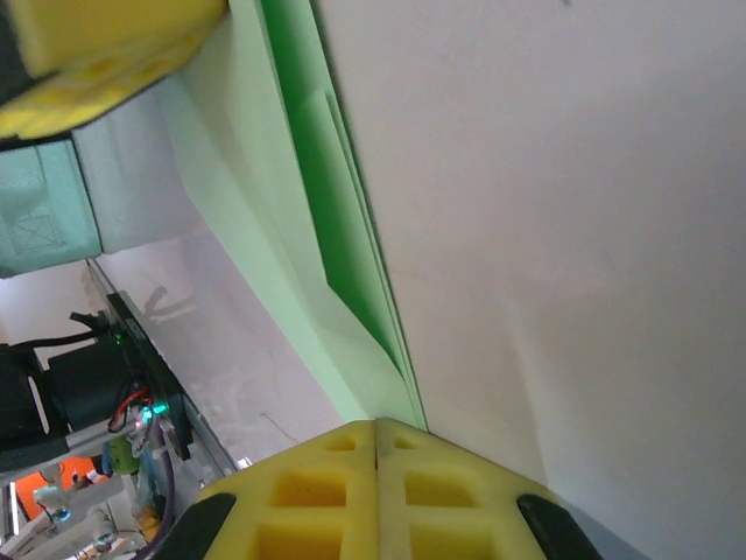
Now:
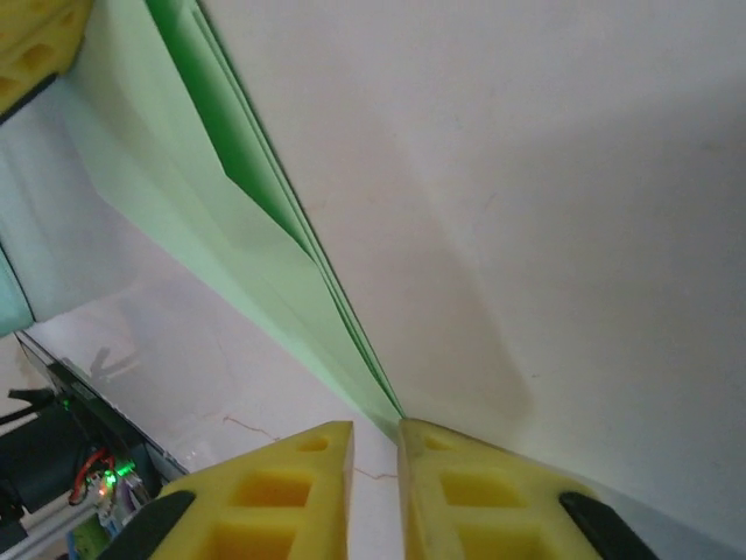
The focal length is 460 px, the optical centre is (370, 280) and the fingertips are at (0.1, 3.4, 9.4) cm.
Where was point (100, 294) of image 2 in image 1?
[166, 237]
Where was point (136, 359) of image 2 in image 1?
[188, 306]
